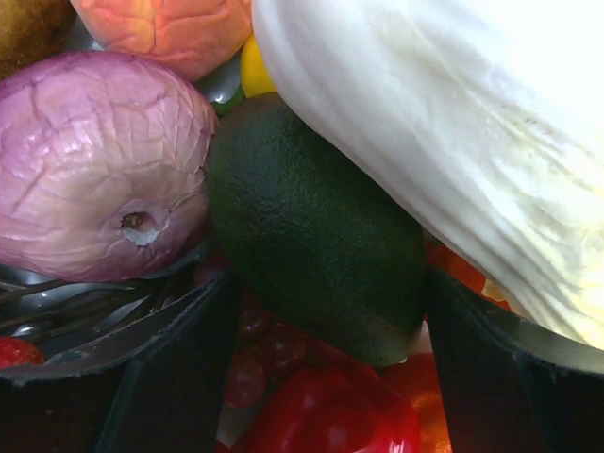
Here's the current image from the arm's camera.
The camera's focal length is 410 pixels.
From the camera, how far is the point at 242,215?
11.4 cm
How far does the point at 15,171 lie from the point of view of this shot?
10.2 cm
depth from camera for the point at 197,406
10.8 cm
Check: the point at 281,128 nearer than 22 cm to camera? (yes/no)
yes
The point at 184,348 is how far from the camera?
9.9 cm
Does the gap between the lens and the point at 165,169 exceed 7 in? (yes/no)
no
